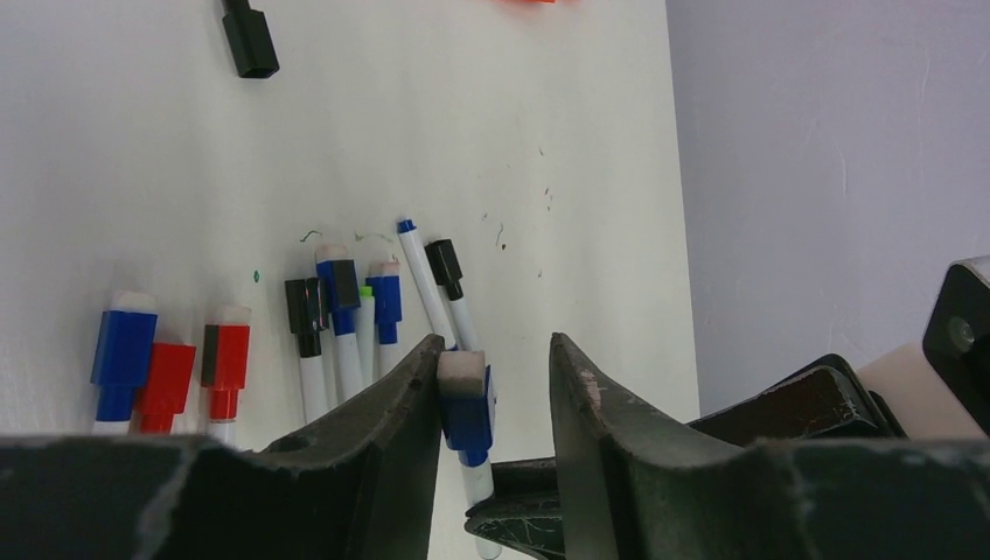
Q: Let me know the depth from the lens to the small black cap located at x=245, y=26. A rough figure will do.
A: Somewhere near 8 inches.
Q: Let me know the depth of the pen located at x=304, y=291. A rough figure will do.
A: Somewhere near 8 inches.
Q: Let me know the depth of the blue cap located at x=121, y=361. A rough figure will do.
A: Somewhere near 6 inches.
